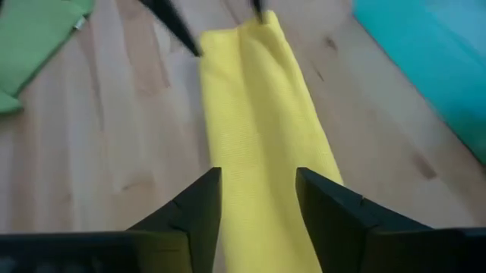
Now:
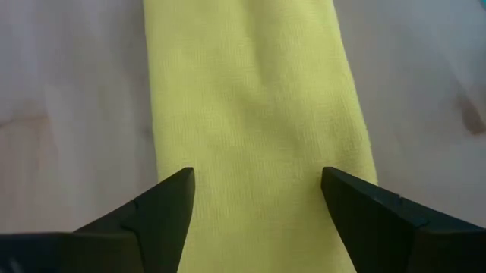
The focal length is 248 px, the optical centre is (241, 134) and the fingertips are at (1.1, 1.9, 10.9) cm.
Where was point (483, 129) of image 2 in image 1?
[434, 175]
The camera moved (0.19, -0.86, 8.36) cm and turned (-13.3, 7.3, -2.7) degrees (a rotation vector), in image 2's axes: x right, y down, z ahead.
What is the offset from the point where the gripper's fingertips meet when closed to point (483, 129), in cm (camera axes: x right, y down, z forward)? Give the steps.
Same point in image 1: (434, 175)
Lens distortion: small
Corrected for the turn = (434, 175) rotated by (13.3, -7.3, 2.7) degrees = (385, 123)
Parallax in x = 385 − 483 = -98 px
Pixels from centre = 385 − 241 = 144 px
Depth = (focal length × move right − pixels from centre × move ahead) ÷ parallax = (248 × 0.19 − 144 × 8.36) ÷ (-98) = (47.12 − 1203.84) ÷ (-98) = -1156.72 ÷ (-98) = 11.8 cm
Right of the camera ≈ 11.7 cm
Down from the camera ≈ -0.2 cm
From the fingertips = (right, down, depth) − fingertips = (11.7, -0.2, 11.8) − (1.1, 1.9, 10.9) = (10.6, -2.1, 0.9) cm
If I closed now, would that point be between the fingertips? no
